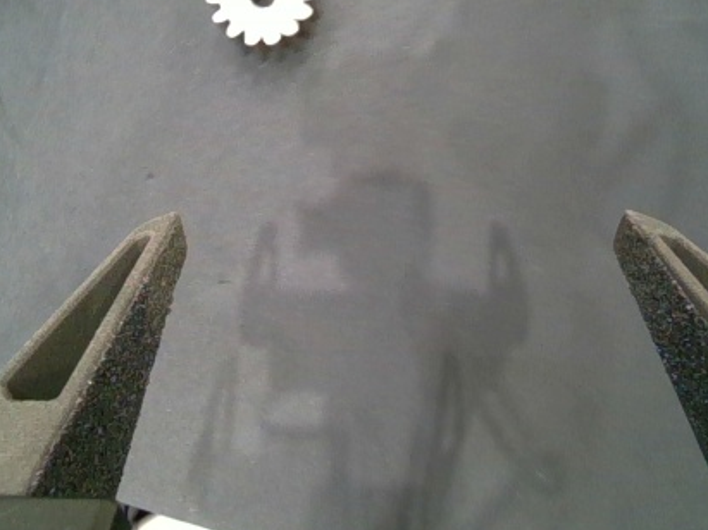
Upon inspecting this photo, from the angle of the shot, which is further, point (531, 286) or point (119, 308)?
point (531, 286)

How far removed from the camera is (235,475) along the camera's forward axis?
0.278 meters

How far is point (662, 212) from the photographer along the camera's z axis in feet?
0.840

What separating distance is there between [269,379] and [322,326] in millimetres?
37

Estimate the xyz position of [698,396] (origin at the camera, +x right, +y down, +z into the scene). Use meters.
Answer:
(0.059, 0.022, 0.096)

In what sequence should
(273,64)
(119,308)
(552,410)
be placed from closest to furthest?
(119,308)
(273,64)
(552,410)

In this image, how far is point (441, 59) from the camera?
9.76 inches

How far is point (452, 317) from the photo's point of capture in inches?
10.42

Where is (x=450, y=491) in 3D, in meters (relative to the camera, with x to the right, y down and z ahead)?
(0.047, 0.112, 0.277)

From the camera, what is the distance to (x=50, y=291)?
0.266m

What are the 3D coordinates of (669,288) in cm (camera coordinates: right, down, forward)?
(5.8, 0.4, 10.3)

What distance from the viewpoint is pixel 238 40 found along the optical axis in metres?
0.248

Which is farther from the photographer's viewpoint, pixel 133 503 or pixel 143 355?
pixel 133 503

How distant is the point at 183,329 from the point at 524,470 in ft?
0.588

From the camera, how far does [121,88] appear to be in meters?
0.252

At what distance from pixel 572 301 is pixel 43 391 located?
9.15 inches

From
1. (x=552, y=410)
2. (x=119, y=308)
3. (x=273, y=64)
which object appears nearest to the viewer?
(x=119, y=308)

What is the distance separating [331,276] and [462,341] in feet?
0.227

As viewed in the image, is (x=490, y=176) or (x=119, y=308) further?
(x=490, y=176)

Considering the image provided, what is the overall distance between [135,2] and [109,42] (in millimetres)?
21

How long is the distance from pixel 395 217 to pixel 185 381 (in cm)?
12.8

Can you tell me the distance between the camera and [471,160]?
254 millimetres

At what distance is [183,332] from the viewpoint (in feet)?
0.879
